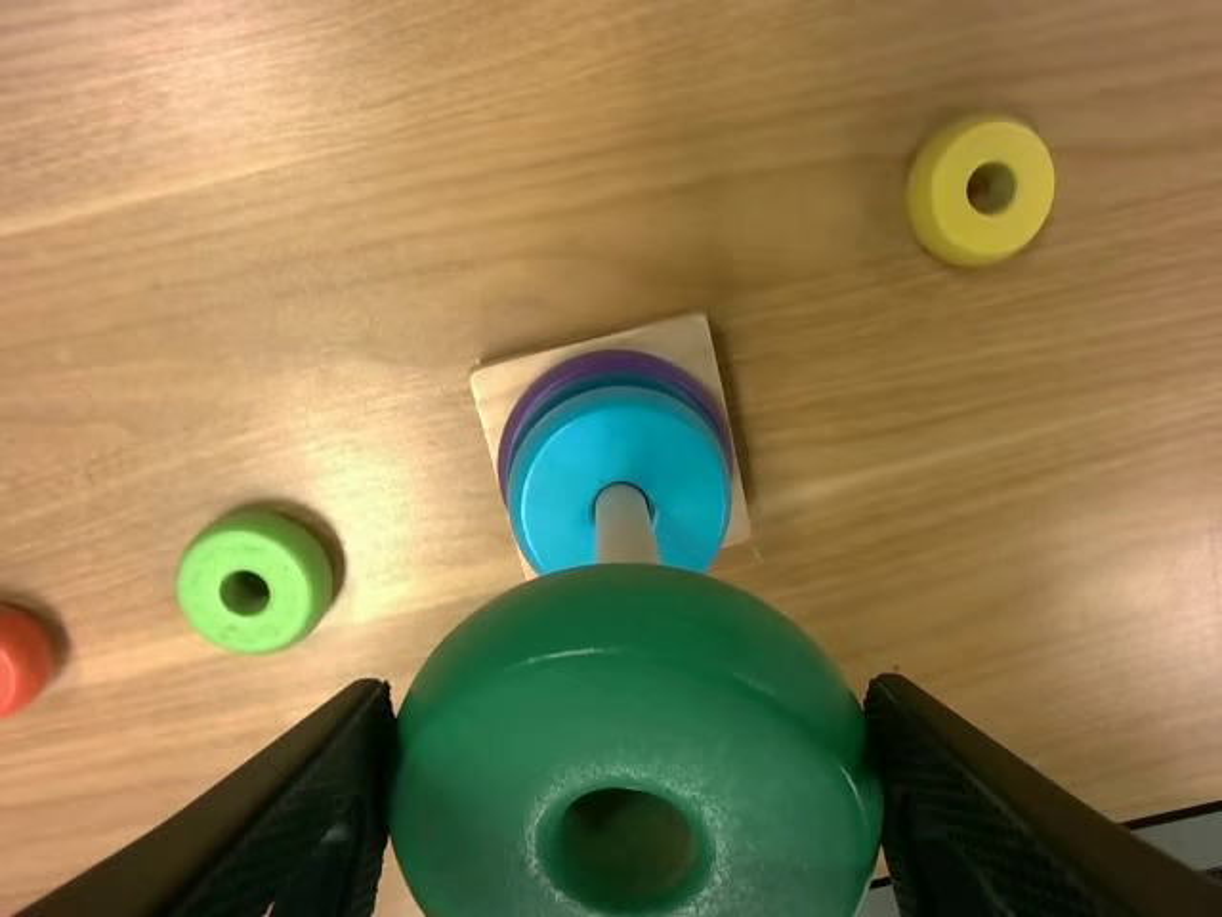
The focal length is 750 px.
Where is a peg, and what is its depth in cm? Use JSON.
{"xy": [621, 524], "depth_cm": 17.4}
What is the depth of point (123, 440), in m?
0.271
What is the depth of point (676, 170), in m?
0.260
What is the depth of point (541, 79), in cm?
25.1
